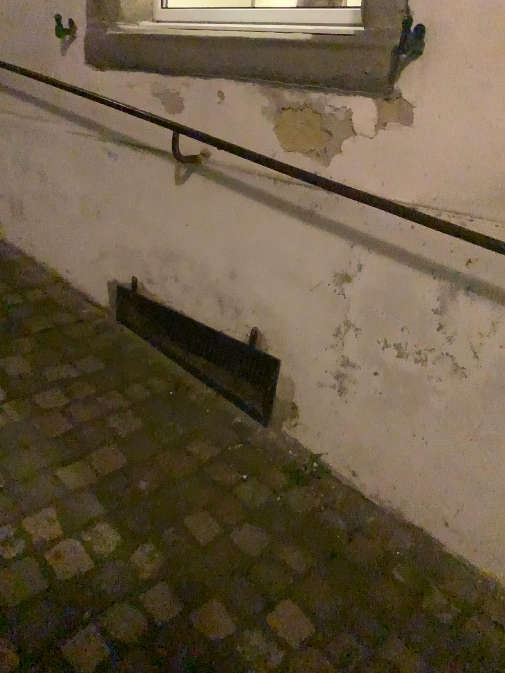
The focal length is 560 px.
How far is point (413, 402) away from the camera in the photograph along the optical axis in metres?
1.43

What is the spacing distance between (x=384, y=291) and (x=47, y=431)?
1001 mm

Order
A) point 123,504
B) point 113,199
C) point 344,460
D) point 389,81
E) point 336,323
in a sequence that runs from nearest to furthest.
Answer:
1. point 389,81
2. point 123,504
3. point 336,323
4. point 344,460
5. point 113,199

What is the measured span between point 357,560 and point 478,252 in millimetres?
803

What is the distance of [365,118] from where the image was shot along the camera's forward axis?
4.38ft

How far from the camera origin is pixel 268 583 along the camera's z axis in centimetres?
129

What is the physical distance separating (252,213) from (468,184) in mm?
609

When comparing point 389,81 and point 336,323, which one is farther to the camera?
point 336,323

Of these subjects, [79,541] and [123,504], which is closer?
[79,541]

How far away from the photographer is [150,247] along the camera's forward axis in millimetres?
1939

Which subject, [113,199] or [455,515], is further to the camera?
[113,199]

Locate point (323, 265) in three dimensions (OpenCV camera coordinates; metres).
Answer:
(0.19, -0.17, 1.49)

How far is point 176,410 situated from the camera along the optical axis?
177 centimetres

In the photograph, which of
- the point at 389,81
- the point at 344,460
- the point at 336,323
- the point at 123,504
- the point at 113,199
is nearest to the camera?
the point at 389,81

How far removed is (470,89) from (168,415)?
3.93 ft

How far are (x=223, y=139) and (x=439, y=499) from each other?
1.16 metres

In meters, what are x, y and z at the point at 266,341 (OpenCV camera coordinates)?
(0.04, 0.04, 1.70)

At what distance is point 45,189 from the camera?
228 cm

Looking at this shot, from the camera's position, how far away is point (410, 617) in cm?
129

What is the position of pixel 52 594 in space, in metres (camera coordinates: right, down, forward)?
(-0.42, 0.56, 1.17)

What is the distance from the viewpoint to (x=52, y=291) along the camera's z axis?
228 cm

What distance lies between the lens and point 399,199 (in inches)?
52.2

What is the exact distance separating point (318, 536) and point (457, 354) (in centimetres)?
58
